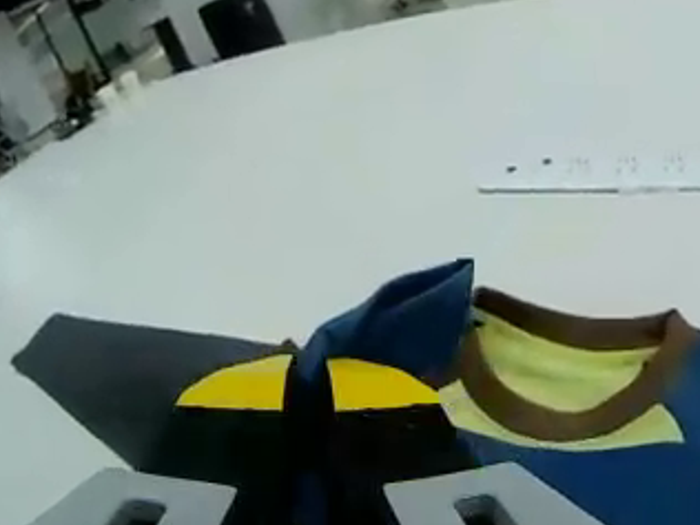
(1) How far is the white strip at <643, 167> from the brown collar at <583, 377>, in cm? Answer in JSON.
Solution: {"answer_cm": 19.9}
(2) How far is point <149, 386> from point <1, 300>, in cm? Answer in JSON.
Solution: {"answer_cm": 40.8}
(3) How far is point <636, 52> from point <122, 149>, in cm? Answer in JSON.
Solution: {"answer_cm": 96.3}
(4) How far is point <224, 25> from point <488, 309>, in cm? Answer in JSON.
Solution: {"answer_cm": 266.7}
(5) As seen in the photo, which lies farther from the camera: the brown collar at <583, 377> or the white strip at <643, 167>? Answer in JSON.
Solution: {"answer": "white strip"}
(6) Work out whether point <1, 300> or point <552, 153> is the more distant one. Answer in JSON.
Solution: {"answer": "point <1, 300>"}
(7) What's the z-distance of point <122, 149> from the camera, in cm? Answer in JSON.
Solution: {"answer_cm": 90.6}
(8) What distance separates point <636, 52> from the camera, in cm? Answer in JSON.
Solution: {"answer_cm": 44.9}
